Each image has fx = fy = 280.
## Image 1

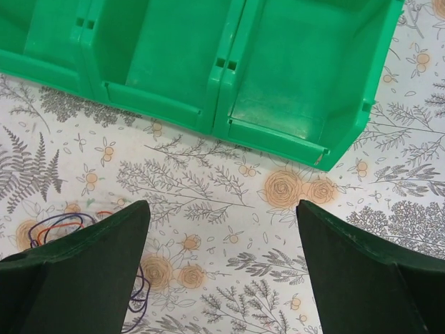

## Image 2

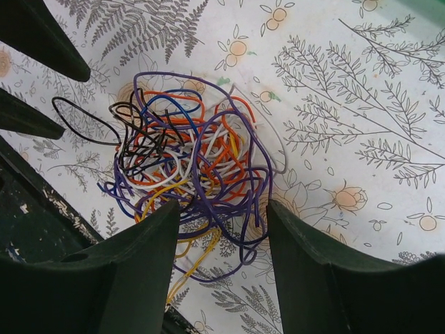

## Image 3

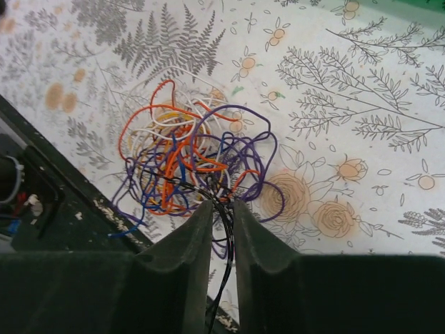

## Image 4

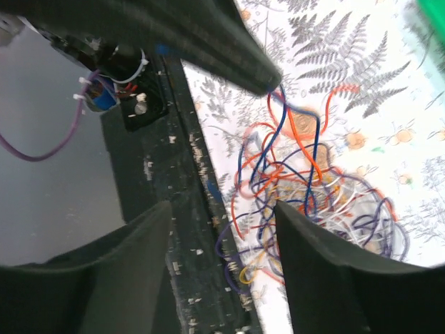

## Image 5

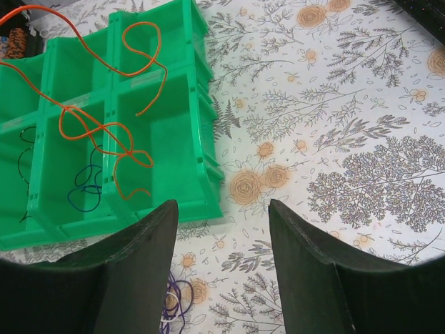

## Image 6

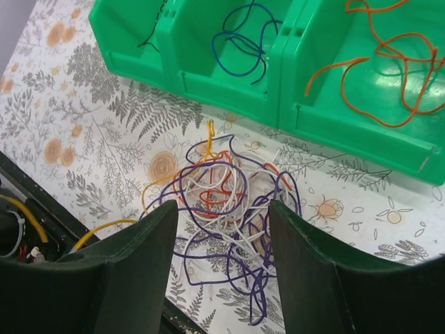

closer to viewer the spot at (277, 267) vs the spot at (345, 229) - The spot at (277, 267)
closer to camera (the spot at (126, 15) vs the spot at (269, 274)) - The spot at (269, 274)
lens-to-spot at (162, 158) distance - 32.4 cm
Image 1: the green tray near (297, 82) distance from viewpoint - 30.0 cm
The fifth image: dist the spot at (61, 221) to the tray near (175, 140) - 19.3 cm
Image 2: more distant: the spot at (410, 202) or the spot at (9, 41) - The spot at (410, 202)
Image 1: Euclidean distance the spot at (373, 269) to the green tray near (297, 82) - 25.9 cm
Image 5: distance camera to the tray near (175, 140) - 41.0 cm
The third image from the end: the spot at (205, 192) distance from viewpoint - 34.6 cm
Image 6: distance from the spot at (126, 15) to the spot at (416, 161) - 33.4 cm
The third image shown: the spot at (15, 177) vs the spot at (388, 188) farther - The spot at (15, 177)
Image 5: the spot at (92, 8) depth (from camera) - 57.8 cm
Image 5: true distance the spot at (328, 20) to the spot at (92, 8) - 47.3 cm
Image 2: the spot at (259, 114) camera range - 20.4 cm
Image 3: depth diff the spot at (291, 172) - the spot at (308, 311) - 19.8 cm
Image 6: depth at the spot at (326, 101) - 24.8 cm
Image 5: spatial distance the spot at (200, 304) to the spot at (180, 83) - 27.4 cm
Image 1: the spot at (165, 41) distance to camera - 30.4 cm
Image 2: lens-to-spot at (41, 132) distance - 14.2 cm
